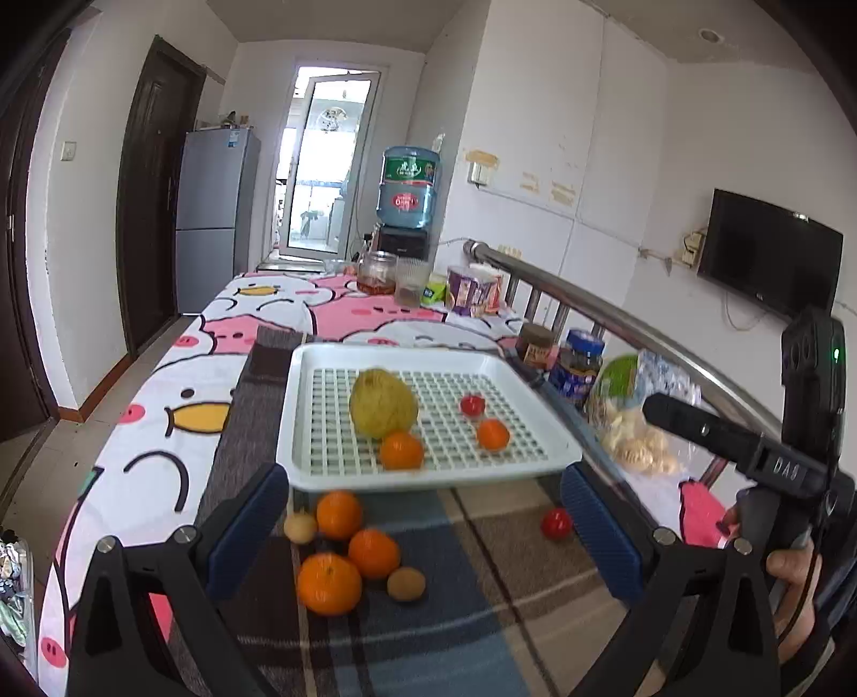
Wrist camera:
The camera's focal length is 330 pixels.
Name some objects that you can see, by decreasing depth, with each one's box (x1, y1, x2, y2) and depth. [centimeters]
- gray refrigerator: [175, 128, 260, 314], 163.3 cm
- blue water bottle: [377, 146, 439, 230], 130.2 cm
- clear plastic cup: [394, 257, 432, 308], 77.2 cm
- brown glass jar: [516, 322, 553, 369], 60.3 cm
- jar with blue lid: [548, 329, 605, 409], 46.1 cm
- red cherry tomato: [460, 394, 486, 418], 40.0 cm
- white plastic tray: [277, 344, 581, 492], 30.9 cm
- red cherry tomato: [540, 507, 573, 540], 25.9 cm

